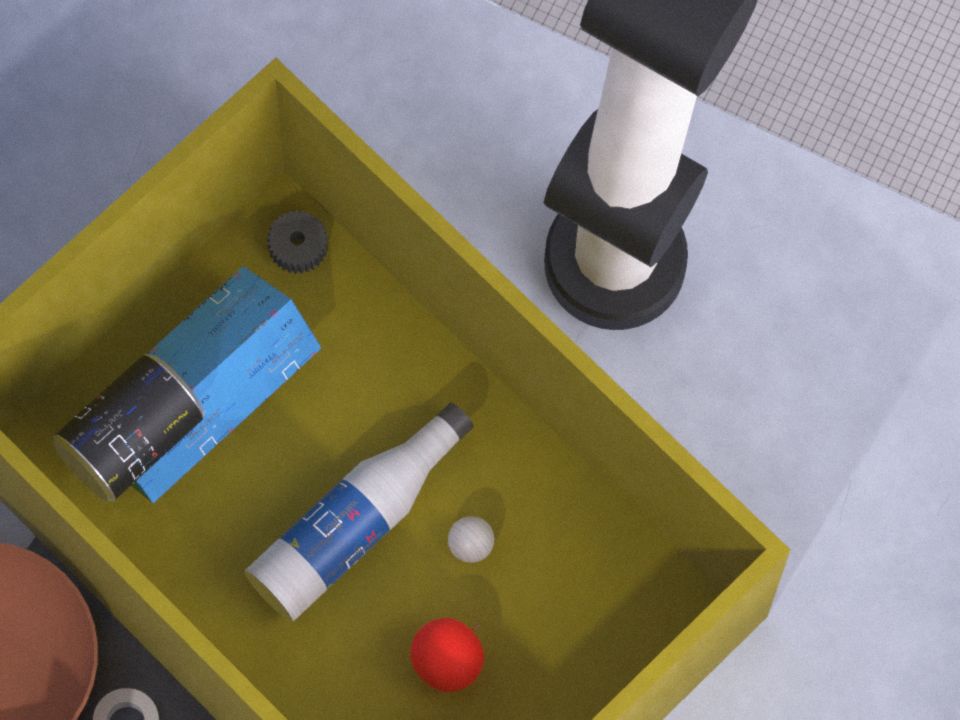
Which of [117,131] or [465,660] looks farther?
[117,131]

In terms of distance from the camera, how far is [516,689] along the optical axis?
10.713 ft

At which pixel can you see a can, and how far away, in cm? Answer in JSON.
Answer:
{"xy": [128, 427], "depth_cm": 315.7}

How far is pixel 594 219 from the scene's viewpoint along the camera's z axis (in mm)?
3179

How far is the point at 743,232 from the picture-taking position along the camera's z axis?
3.401 metres

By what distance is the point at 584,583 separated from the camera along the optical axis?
10.811 feet

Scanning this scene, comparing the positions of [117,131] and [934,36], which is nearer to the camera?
[117,131]

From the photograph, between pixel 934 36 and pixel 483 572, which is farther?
pixel 934 36

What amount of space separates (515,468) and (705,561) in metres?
0.191

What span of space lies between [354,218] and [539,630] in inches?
15.52

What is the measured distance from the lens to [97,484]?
10.372 feet

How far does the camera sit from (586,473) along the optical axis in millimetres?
3326

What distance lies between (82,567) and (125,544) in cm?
9.2

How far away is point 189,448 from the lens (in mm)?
3271

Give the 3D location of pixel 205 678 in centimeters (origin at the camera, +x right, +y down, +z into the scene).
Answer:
(-22.4, 26.0, 312.0)

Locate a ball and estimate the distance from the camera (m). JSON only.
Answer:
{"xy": [471, 539], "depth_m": 3.266}

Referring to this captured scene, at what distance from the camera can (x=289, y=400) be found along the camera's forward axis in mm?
3343

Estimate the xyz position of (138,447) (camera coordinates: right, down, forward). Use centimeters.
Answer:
(-28.2, 7.2, 316.1)

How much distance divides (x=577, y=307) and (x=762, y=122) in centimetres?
109.8
